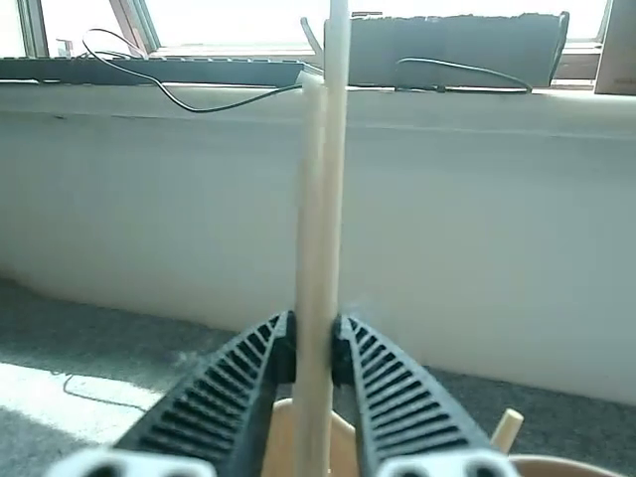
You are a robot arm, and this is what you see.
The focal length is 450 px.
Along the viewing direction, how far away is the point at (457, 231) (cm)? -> That's 53.7 centimeters.
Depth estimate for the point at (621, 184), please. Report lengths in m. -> It's 0.471 meters away.
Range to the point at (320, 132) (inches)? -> It's 4.6 inches away.
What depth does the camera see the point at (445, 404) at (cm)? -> The point at (445, 404) sits about 9.1 centimeters away.
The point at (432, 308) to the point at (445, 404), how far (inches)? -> Around 19.7 inches, point to point.
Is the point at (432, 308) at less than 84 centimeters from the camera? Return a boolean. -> True
